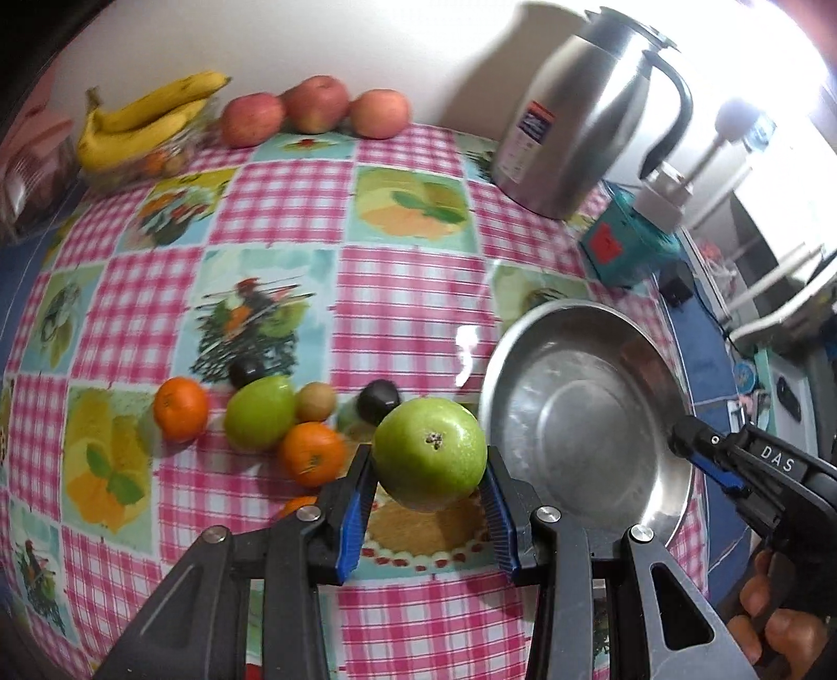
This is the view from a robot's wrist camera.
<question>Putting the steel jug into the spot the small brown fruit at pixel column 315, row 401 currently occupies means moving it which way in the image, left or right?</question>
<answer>left</answer>
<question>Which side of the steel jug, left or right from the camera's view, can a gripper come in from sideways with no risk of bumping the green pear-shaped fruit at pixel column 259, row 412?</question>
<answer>right</answer>
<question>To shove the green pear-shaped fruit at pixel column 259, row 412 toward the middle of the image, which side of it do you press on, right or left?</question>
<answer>left</answer>
